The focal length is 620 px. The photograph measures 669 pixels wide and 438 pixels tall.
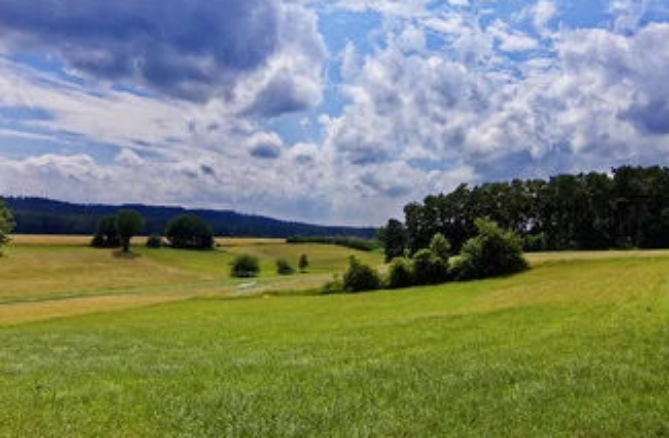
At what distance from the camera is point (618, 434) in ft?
37.1

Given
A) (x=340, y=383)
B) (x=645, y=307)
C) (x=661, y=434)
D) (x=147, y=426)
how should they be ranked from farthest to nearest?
(x=645, y=307) → (x=340, y=383) → (x=147, y=426) → (x=661, y=434)

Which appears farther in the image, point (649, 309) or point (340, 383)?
point (649, 309)

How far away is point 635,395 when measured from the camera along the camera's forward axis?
44.5ft

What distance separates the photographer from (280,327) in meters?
38.3

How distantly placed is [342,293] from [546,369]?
65.0 meters

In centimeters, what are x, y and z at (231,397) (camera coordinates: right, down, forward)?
(-237, 424, 1568)

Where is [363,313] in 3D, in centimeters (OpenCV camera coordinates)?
(240, 703, 4742)

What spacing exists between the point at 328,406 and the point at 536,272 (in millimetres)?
66822

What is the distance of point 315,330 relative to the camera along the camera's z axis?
35.6 metres

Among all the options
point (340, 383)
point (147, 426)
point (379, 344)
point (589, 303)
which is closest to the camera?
point (147, 426)

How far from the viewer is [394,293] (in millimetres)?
71306

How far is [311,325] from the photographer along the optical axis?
3876cm

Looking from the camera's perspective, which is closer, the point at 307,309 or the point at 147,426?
the point at 147,426

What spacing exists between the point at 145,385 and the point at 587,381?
11571mm

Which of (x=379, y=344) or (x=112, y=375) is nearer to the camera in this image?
(x=112, y=375)

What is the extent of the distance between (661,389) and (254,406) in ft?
30.8

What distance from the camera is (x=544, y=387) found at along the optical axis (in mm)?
14820

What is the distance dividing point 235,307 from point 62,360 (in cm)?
3879

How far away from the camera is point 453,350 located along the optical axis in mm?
21829

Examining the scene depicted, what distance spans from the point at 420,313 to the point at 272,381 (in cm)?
2761

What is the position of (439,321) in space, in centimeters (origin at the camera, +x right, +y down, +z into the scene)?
(571, 542, 3303)

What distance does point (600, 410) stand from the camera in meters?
12.7
